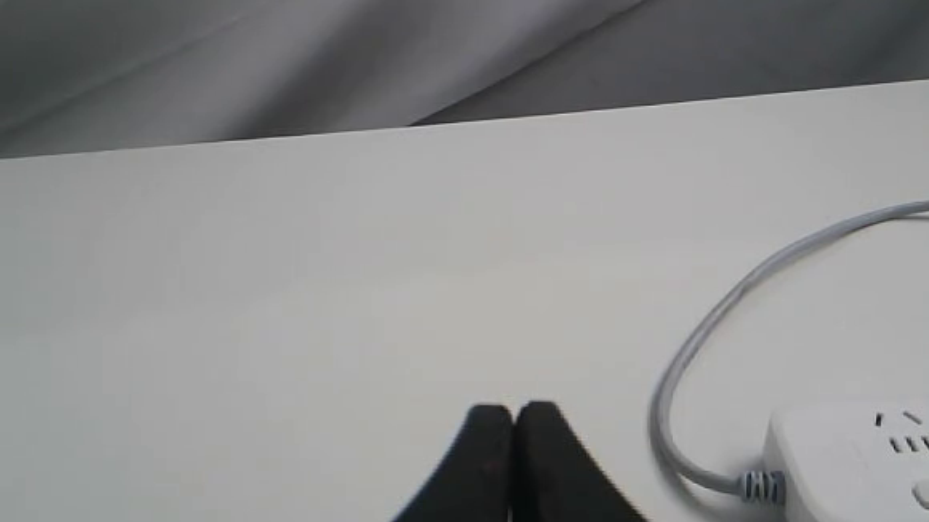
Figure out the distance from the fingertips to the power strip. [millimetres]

230

